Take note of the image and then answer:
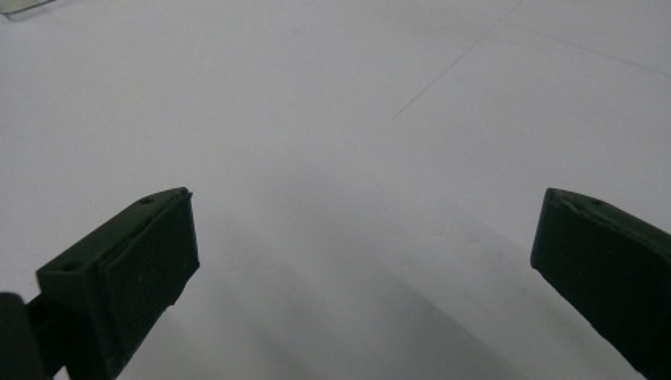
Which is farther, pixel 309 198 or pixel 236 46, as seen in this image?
pixel 236 46

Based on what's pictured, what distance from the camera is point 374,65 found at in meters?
0.204

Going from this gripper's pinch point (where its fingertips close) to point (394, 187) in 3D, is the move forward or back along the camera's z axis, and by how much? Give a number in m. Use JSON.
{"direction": "forward", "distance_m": 0.037}

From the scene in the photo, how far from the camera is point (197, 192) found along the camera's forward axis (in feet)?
0.482

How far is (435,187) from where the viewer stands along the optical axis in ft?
0.489

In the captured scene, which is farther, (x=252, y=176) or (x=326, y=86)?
(x=326, y=86)

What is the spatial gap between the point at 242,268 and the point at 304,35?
163 millimetres

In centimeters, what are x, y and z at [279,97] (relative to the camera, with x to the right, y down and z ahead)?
(-3.0, -5.0, 18.6)

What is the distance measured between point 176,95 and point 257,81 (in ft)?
0.145

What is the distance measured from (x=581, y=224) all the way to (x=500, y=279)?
5.7 centimetres

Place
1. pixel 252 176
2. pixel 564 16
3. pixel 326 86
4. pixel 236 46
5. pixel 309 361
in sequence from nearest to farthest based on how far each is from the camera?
pixel 309 361, pixel 252 176, pixel 326 86, pixel 236 46, pixel 564 16

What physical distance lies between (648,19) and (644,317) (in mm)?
278

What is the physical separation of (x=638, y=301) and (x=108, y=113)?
0.712 ft

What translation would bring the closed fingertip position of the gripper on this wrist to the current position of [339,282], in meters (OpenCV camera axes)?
(-0.007, 0.027, 0.010)

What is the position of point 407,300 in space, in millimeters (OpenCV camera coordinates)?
(25, 38, 119)

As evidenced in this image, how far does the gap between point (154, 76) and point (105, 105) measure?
0.031 metres

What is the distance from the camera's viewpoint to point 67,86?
191 mm

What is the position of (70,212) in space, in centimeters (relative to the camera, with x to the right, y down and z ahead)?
(-10.8, 1.0, 14.0)

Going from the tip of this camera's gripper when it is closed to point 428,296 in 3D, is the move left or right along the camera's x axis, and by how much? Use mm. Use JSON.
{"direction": "right", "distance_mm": 24}

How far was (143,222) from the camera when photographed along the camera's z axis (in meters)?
0.067

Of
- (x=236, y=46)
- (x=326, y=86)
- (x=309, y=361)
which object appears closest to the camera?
(x=309, y=361)

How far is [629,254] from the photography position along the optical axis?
2.55 inches

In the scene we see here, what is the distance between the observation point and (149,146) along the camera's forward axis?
0.164 meters

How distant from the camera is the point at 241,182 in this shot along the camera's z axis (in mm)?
150

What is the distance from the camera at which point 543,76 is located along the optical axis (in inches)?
7.82

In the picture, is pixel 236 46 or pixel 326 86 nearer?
pixel 326 86

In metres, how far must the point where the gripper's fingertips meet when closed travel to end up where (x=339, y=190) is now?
0.037
